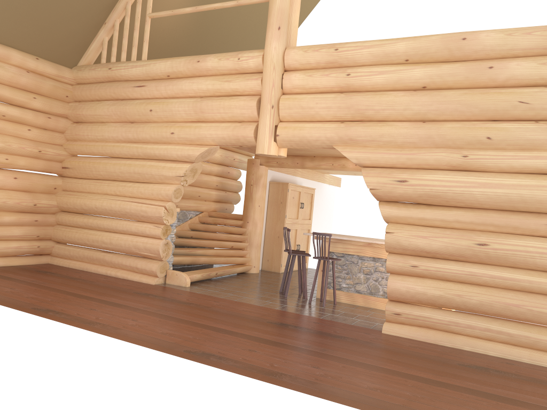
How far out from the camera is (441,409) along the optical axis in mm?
4292

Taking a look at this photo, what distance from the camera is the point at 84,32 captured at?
33.6 feet

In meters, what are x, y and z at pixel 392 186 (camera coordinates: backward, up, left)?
(-7.06, 0.27, -1.78)

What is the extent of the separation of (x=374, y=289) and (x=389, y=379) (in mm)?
3971

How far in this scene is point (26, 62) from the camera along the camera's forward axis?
31.7ft

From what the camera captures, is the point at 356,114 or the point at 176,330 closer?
the point at 176,330

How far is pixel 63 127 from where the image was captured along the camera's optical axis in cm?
1051

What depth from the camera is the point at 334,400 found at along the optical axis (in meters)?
4.27

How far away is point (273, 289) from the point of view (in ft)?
32.4

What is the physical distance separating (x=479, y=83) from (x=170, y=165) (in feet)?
18.6

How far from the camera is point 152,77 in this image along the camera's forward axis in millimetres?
9676

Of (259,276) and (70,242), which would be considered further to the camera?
(259,276)

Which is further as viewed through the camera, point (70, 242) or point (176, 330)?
point (70, 242)

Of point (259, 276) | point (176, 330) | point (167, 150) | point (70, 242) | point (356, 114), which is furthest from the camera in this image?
point (259, 276)

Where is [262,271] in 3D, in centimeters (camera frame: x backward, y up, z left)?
(-1243, -176, 30)

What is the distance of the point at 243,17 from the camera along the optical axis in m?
13.0

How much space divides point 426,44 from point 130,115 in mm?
5923

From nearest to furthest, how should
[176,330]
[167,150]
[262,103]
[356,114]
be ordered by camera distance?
1. [176,330]
2. [356,114]
3. [262,103]
4. [167,150]

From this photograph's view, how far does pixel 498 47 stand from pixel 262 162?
6.53 meters

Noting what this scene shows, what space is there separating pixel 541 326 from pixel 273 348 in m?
3.56

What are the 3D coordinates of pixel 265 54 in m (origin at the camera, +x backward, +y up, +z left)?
(-8.17, 2.59, 0.13)

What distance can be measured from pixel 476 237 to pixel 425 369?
2103mm

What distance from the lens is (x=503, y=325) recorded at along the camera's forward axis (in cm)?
635
